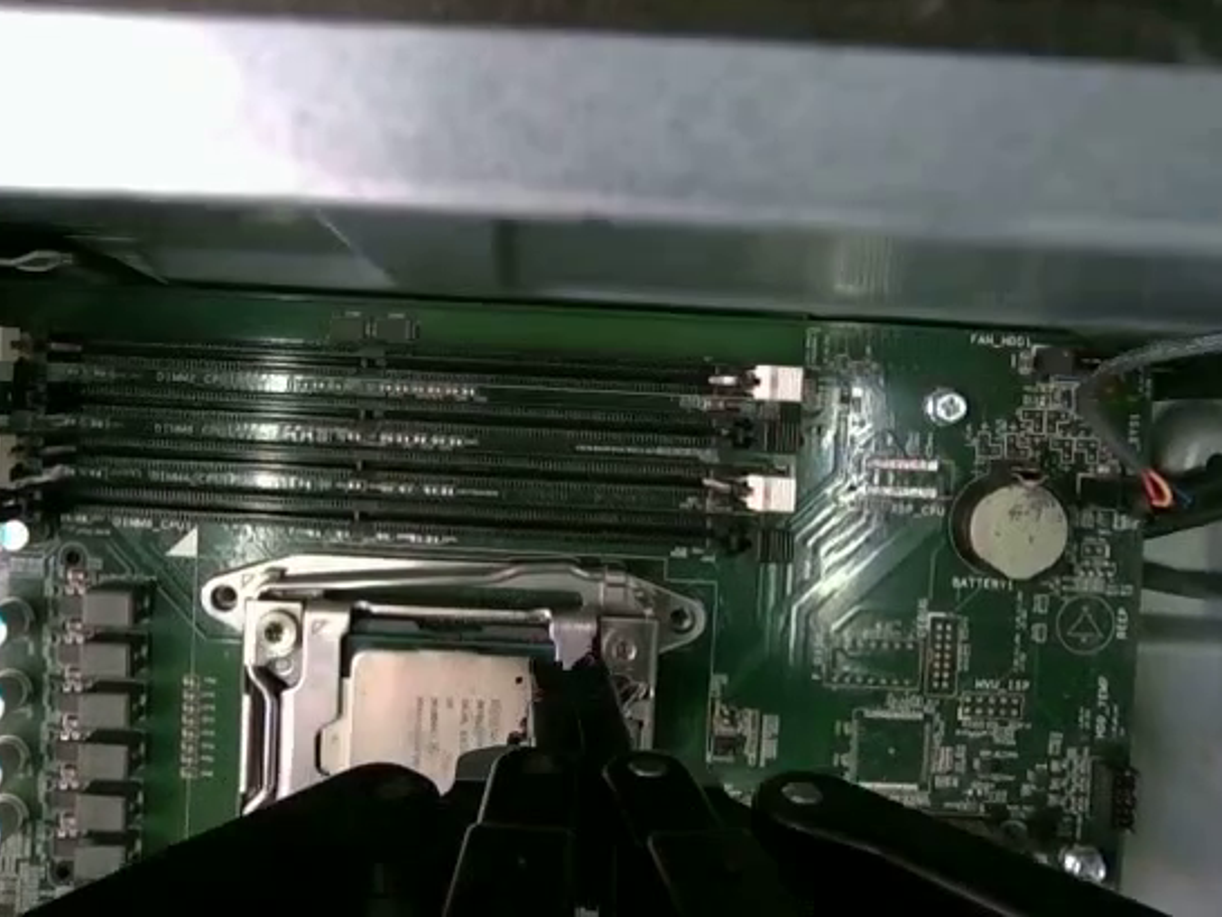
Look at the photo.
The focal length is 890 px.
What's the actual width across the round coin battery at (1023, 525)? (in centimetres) Somewhere near 2.3 centimetres.
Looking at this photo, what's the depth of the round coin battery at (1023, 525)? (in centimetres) About 17.7 centimetres.
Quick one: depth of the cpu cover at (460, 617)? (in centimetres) Approximately 17.9 centimetres.
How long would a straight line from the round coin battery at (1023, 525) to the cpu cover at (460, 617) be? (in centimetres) Just about 11.4 centimetres.
